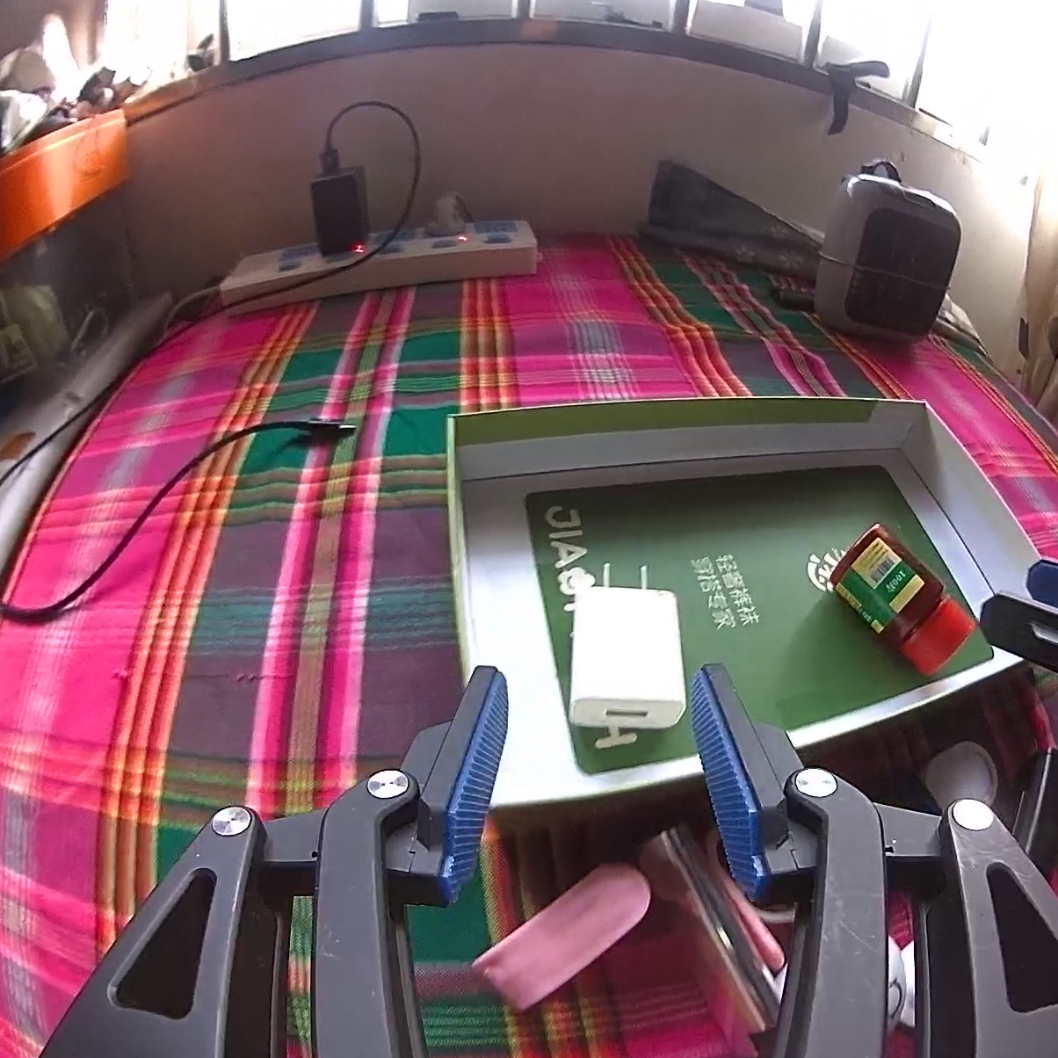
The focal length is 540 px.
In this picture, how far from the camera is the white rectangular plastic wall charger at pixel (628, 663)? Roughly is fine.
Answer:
~15 cm.
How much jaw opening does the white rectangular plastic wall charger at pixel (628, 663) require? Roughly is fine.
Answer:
~3 cm.
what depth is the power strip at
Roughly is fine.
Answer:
~36 cm.
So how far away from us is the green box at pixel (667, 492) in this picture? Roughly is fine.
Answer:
~23 cm.
